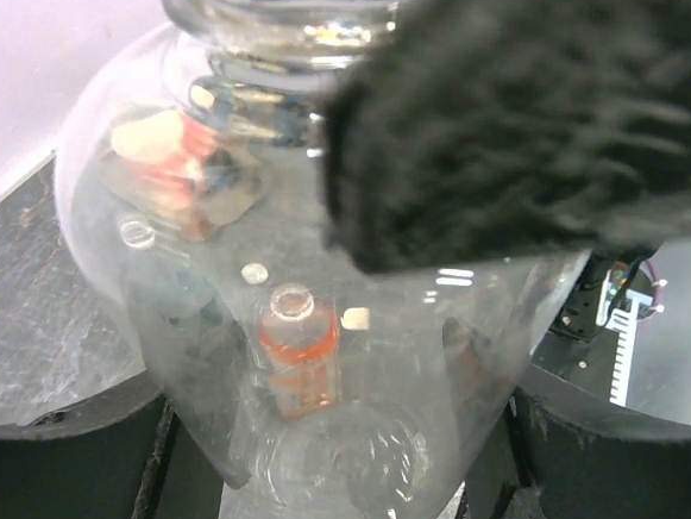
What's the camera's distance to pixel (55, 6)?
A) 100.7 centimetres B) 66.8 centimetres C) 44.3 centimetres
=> B) 66.8 centimetres
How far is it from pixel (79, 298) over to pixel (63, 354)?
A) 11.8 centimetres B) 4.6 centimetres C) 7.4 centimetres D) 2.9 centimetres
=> C) 7.4 centimetres
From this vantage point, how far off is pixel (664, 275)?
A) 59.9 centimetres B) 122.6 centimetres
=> A) 59.9 centimetres
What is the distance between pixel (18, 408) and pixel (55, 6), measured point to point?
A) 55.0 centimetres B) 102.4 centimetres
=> A) 55.0 centimetres
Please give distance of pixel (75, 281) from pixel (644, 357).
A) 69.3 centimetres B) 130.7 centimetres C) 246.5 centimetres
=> A) 69.3 centimetres
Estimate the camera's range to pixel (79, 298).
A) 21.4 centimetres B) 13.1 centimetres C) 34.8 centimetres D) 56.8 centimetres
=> D) 56.8 centimetres
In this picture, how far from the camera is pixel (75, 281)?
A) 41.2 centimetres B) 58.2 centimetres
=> B) 58.2 centimetres
